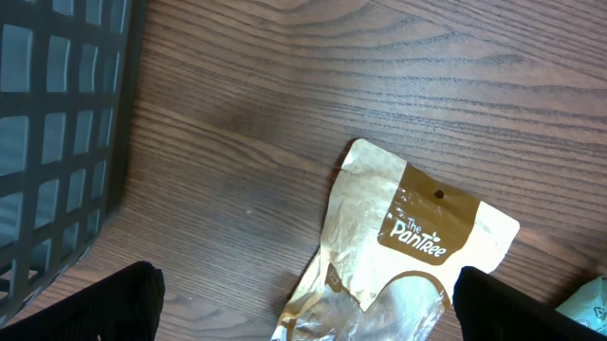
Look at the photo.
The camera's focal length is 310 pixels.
If the photo were rotated 90 degrees clockwise, which would be further left: the tan-and-brown paper pouch @ (410,230) or the teal packet @ (582,308)? the teal packet
In Hebrew reading order, which of the teal packet @ (582,308) or the tan-and-brown paper pouch @ (410,230) would be read last? the tan-and-brown paper pouch
Shifting my gaze from the teal packet @ (582,308) to the tan-and-brown paper pouch @ (410,230) in this shot, do my eyes move left or right? left
